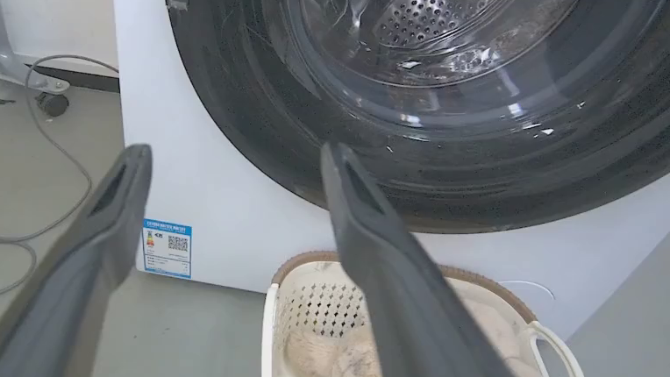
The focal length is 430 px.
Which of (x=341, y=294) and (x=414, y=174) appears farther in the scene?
(x=341, y=294)

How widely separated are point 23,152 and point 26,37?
0.33 m

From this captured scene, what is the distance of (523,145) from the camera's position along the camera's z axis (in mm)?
450

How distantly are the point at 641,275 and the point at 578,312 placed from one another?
0.32 meters

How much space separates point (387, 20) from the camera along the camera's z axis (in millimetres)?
424

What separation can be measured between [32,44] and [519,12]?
103.7 cm

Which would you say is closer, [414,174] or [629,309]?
[414,174]

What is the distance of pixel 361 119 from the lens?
45.0 cm

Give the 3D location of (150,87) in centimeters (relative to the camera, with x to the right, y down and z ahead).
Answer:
(-18.7, -10.2, 40.6)

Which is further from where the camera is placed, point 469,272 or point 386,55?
point 469,272

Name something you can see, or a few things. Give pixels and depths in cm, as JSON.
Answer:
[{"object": "washing machine door", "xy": [231, 88], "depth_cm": 37.9}, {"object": "white washing machine", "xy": [134, 46], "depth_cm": 37.4}]

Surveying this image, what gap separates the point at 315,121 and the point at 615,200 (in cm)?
32.9

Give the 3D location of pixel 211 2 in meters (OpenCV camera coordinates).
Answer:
(-0.099, -0.152, 0.325)

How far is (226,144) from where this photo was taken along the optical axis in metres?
0.45

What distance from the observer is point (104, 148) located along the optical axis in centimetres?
82.4

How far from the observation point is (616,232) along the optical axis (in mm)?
541

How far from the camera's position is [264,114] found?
1.313ft

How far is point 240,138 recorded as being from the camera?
41.2cm
